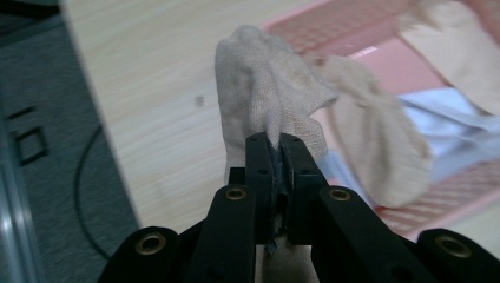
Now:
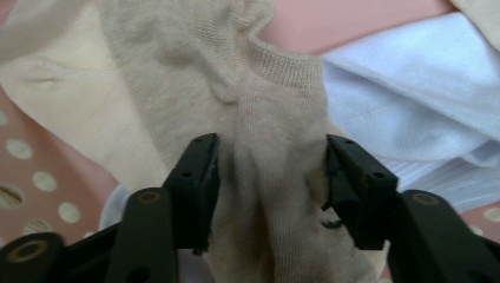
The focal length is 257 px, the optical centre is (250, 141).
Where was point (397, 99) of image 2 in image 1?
[429, 113]
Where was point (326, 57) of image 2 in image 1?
[398, 96]
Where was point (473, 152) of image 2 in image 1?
[462, 134]
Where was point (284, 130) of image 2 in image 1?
[385, 116]
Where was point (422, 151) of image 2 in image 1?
[441, 131]
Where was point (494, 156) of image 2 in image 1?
[471, 135]
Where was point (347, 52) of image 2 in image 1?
[407, 95]
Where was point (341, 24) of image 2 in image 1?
[403, 86]
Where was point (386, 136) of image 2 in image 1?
[425, 126]
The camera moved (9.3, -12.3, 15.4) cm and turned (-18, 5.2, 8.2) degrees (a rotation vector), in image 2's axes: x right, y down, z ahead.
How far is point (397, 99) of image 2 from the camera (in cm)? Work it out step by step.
Match in image 1: (429, 113)
Lens distortion: small
Without the rotation = (429, 113) rotated by (18, -5.2, -8.2) degrees = (401, 4)
Shift in y = 4 − 99 = -95 px
Pixels from centre = 4 − 141 = -137 px
Depth = (focal length × move down − pixels from centre × move ahead) ÷ shift = (257 × (-12.3) − (-137) × 15.4) ÷ (-95) = (-3161.1 − (-2109.8)) ÷ (-95) = -1051.3 ÷ (-95) = 11.1 cm
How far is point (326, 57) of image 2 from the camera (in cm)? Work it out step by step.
Match in image 1: (398, 96)
Lens distortion: small
Without the rotation = (398, 96) rotated by (18, -5.2, -8.2) degrees = (370, -12)
Shift in y = -12 − 57 = -69 px
Pixels from centre = -12 − 141 = -153 px
Depth = (focal length × move down − pixels from centre × move ahead) ÷ shift = (257 × (-12.3) − (-153) × 15.4) ÷ (-69) = (-3161.1 − (-2356.2)) ÷ (-69) = -804.9 ÷ (-69) = 11.7 cm
